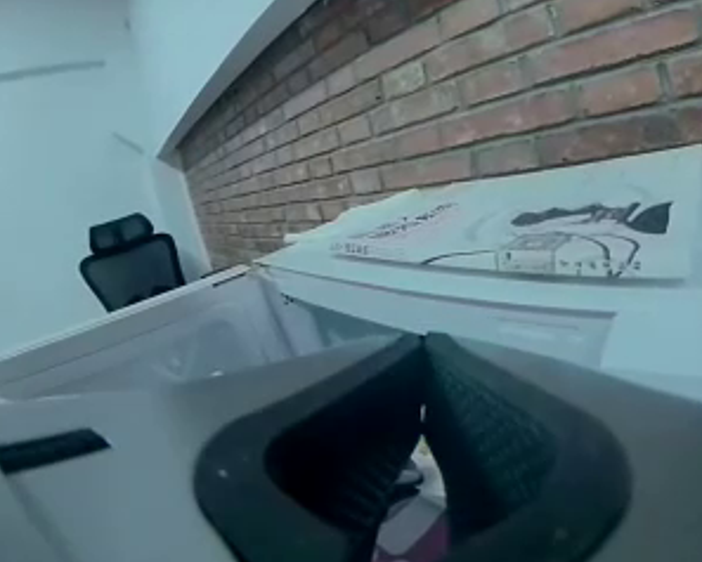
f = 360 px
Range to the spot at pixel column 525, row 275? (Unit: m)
Around 0.145 m.
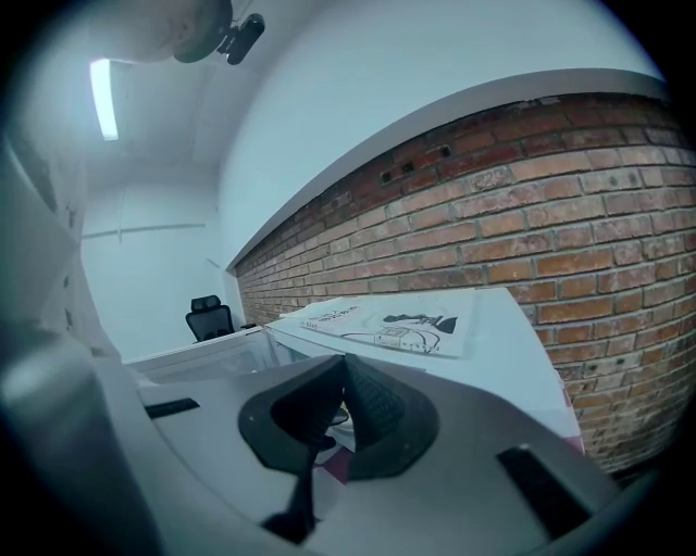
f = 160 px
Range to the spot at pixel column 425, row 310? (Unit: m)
Around 0.204 m.
